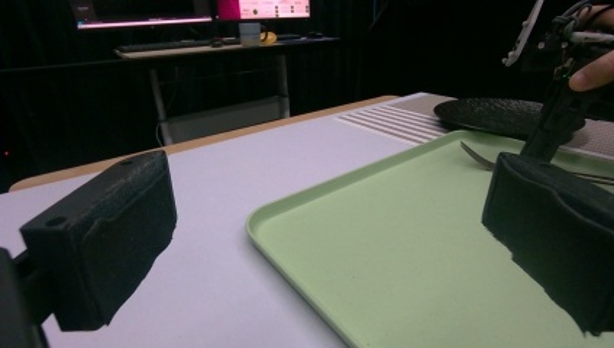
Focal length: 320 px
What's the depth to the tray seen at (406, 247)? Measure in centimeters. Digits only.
25.6
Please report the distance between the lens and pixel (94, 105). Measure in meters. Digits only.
1.637
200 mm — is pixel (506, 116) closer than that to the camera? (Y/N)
N
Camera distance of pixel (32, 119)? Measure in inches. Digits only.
59.7
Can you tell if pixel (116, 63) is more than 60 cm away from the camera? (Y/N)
Y
